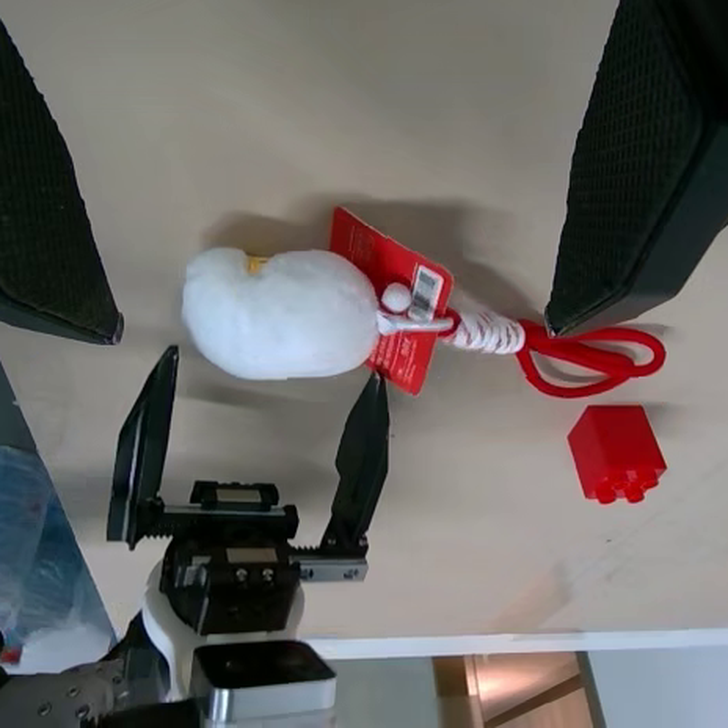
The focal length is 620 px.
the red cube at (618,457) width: 4.2 centimeters
